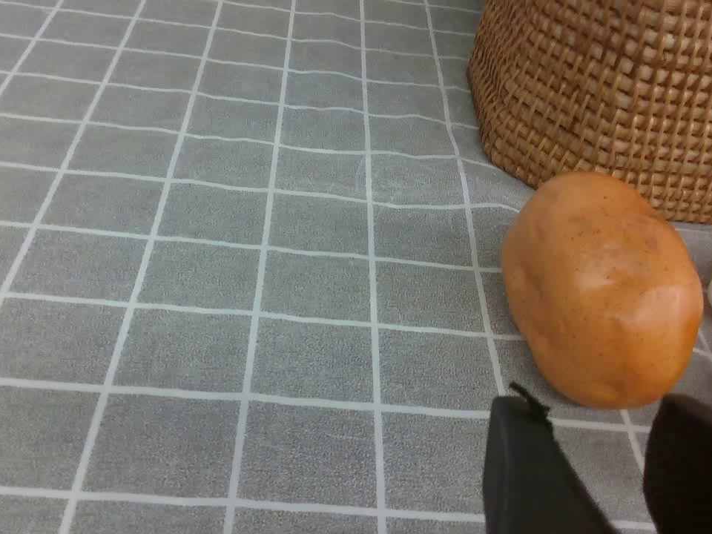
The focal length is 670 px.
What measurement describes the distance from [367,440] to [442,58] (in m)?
0.299

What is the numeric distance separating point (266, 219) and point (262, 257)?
2.6 cm

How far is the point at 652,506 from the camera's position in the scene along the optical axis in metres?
0.117

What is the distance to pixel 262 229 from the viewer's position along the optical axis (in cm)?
30.3

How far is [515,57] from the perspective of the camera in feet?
1.138

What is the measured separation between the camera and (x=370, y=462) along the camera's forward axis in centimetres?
22.7

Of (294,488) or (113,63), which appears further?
(113,63)

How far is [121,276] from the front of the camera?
26.9 cm

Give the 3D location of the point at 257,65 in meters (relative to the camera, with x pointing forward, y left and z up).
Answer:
(0.408, 0.060, 0.123)

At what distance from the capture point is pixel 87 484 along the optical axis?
0.205 m

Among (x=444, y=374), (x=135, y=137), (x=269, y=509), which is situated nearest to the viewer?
(x=269, y=509)

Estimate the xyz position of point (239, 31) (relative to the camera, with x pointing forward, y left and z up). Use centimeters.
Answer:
(43.5, 7.6, 15.3)

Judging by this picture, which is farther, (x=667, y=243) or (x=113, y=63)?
(x=113, y=63)

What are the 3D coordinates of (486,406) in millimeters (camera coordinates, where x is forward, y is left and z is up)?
(251, -49, -52)

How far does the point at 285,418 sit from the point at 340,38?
29.9 centimetres

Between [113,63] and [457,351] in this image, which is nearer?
[457,351]

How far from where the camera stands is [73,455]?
211mm

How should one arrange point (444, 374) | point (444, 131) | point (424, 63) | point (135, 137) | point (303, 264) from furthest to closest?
point (424, 63) > point (444, 131) > point (135, 137) > point (303, 264) > point (444, 374)

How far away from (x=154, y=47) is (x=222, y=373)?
24.7cm

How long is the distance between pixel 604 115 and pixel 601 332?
5.44 inches

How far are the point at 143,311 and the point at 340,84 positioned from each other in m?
0.209

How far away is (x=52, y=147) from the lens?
1.054 ft

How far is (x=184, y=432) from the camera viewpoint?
22.4 cm
